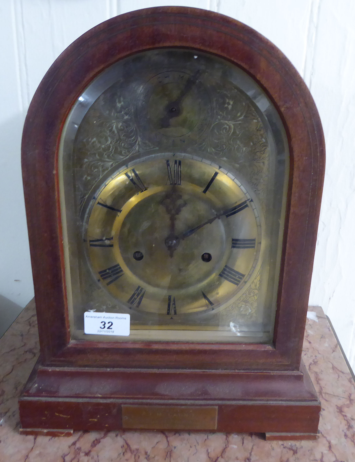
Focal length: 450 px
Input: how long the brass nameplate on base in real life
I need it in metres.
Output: 0.082 m.
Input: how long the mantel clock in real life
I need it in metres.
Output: 0.356 m.
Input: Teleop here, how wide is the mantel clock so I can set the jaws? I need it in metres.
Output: 0.241 m.
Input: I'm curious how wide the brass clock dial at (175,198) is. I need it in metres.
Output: 0.188 m.
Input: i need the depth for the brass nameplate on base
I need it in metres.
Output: 0.396 m.
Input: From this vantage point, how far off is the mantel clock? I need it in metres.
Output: 0.387 m.
